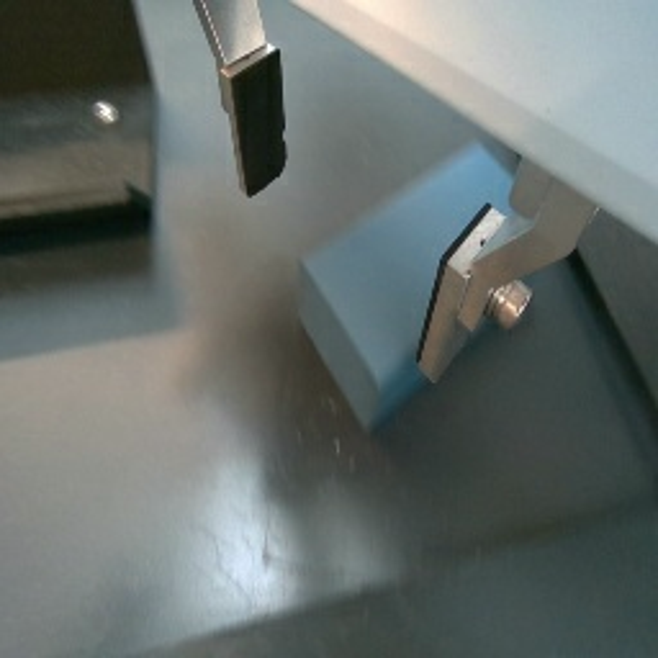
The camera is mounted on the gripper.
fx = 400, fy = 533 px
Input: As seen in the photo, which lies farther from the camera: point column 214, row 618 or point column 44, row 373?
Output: point column 44, row 373
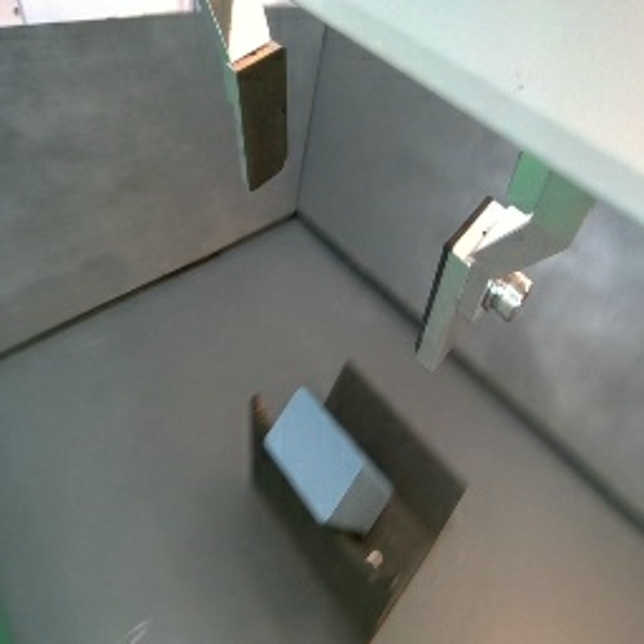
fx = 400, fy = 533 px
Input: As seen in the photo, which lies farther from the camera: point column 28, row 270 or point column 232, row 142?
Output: point column 232, row 142
